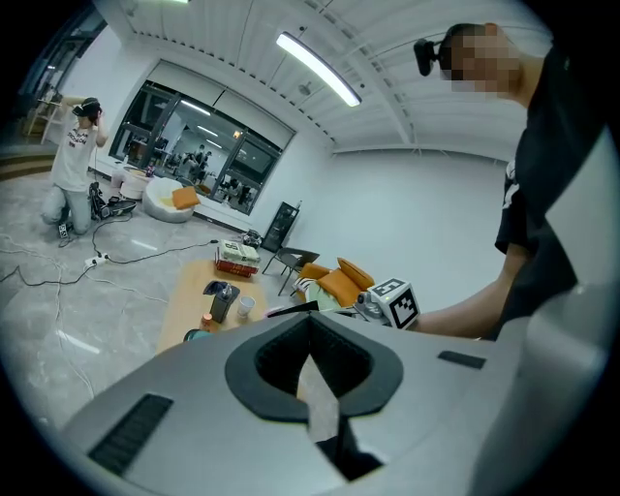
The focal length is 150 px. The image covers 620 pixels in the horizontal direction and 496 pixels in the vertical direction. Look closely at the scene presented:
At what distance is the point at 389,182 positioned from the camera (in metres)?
1.944

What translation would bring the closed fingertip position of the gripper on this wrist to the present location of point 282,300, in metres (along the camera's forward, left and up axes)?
(1.557, 0.318, -0.627)

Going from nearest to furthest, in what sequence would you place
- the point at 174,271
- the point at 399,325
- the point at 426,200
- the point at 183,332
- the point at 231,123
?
the point at 399,325
the point at 183,332
the point at 174,271
the point at 426,200
the point at 231,123

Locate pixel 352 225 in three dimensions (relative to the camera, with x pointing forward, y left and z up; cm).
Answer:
(229.7, -70.7, 30.4)

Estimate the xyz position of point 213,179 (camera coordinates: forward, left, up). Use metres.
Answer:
(2.564, 1.948, 1.325)

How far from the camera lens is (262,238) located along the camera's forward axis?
9.466ft

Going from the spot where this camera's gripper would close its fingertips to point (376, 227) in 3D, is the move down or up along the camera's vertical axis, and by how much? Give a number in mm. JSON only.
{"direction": "up", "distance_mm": 294}

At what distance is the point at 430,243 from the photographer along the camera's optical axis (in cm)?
137.8

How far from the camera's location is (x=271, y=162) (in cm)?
286.4

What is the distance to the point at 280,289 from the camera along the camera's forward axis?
187.0 centimetres

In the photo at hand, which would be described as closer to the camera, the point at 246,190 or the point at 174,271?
the point at 174,271

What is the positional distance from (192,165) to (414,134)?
12.769 ft

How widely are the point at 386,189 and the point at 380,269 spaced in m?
1.200

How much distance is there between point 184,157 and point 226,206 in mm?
1414

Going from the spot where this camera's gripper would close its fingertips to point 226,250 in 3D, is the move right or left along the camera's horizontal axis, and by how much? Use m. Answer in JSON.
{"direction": "left", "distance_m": 0.489}

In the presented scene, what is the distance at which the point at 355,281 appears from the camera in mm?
1507

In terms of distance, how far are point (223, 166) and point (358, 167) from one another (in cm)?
267.5

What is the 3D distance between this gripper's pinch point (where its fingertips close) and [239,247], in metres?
0.915

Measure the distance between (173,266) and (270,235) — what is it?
1904mm

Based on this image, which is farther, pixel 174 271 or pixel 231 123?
pixel 231 123

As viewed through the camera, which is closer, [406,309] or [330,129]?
[406,309]

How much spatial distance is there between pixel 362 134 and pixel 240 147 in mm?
2406

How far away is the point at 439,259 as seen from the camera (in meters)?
1.270

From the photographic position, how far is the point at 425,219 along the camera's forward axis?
1470mm

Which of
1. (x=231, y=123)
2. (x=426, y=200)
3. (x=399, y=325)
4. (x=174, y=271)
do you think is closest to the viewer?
(x=399, y=325)

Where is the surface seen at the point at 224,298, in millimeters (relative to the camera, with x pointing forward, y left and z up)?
(495, 321, -210)

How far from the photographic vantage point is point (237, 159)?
8.462 feet
